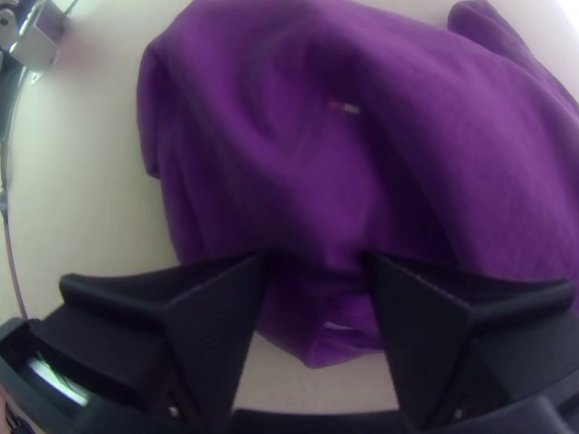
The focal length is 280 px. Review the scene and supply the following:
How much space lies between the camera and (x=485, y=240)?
0.273 feet

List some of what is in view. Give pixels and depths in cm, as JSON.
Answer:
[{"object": "small red-and-white label", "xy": [346, 107], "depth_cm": 8.3}]

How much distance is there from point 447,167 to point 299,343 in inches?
3.61

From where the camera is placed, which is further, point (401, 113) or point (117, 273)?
point (117, 273)

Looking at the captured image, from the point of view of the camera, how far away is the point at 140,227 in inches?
6.60

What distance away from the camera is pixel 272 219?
93mm

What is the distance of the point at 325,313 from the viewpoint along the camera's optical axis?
0.10m

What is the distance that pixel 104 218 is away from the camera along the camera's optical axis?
0.17m

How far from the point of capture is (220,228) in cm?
10.8

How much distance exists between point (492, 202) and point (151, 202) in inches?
7.35

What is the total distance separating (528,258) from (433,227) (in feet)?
0.17

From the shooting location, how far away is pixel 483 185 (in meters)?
0.08

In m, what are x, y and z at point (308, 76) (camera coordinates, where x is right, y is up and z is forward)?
(0.005, 0.045, 0.080)

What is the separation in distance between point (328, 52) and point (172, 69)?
0.208 feet

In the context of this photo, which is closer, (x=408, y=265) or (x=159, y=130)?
(x=408, y=265)

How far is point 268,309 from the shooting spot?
0.373ft

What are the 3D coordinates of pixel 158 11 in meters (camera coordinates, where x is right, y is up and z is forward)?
(-0.131, 0.183, 0.182)

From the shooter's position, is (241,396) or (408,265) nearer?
(408,265)
